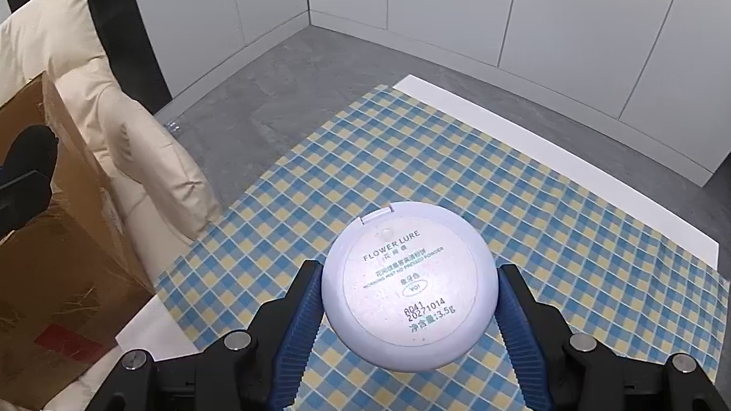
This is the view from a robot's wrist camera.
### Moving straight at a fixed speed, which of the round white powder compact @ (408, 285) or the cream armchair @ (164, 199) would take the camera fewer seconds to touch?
the round white powder compact

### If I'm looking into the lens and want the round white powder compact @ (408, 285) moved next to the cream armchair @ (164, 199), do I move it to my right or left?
right

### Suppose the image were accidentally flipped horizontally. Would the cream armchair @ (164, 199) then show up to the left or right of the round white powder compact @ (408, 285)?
right

